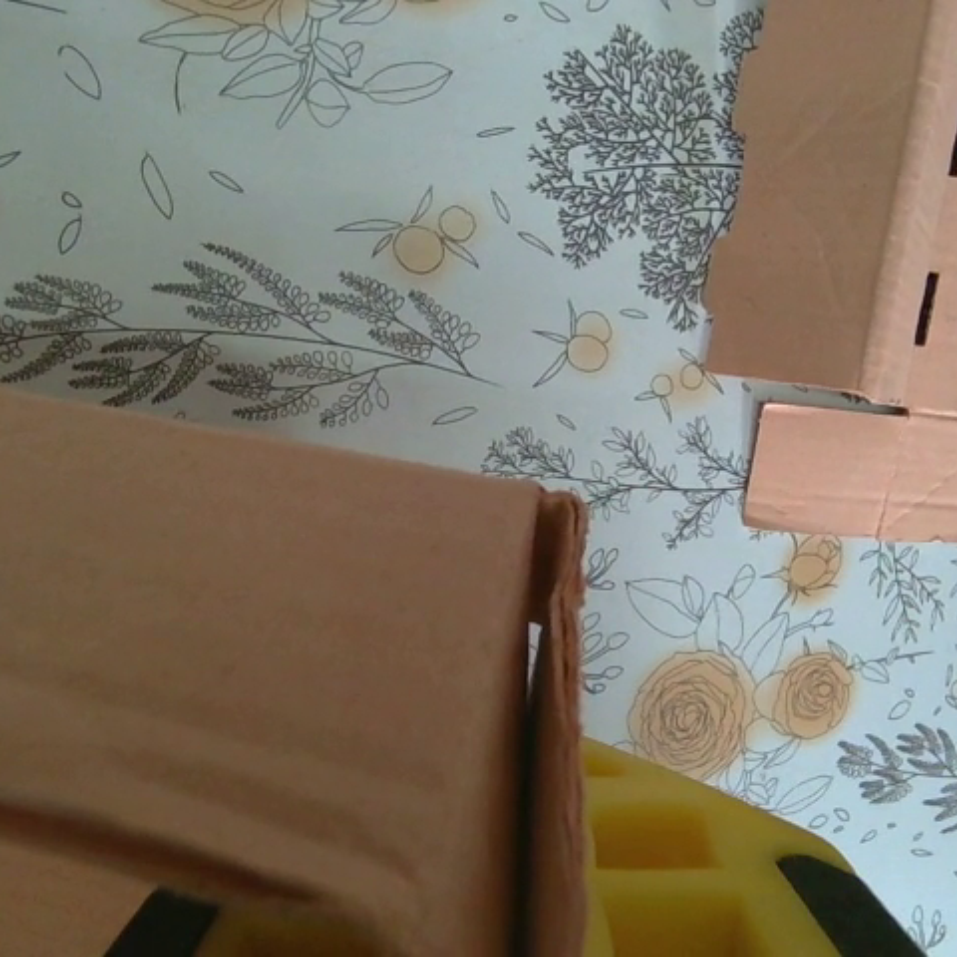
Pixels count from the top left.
Looking through the wrist camera, do I go up or down to face the box @ (x=920, y=260) head-on? Tell me briefly.
Up, as the camera sees it.
Is the box @ (x=920, y=260) leftward or rightward of the gripper? Tell me briefly.
From what I can see, right.
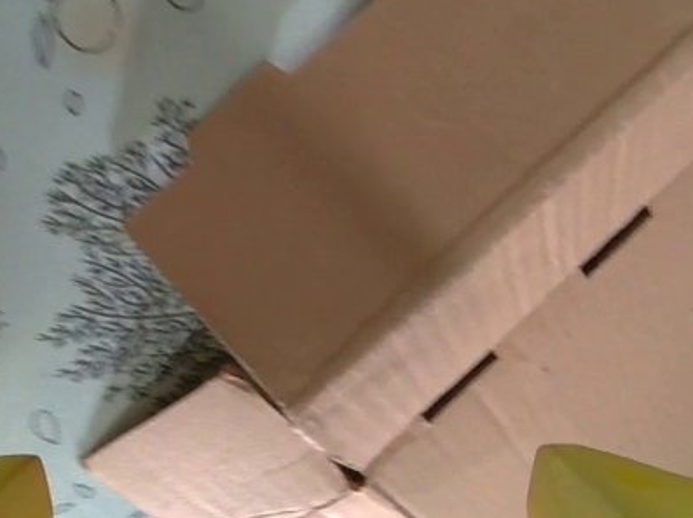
Looking through the wrist camera, do I go up or down to face the paper box @ (x=524, y=217) head-on? Tell me briefly.
Up, as the camera sees it.
Is the paper box @ (x=524, y=217) leftward or rightward of the gripper? Tell me briefly.
From what I can see, right.
